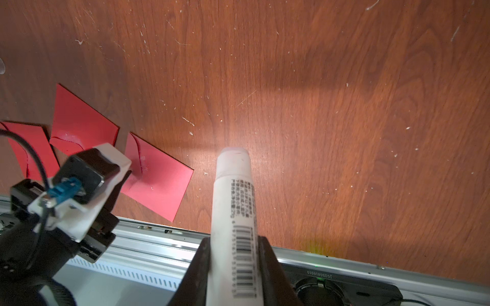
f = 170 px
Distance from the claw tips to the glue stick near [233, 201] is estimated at 2.9 centimeters.
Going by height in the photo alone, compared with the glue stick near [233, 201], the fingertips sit lower.
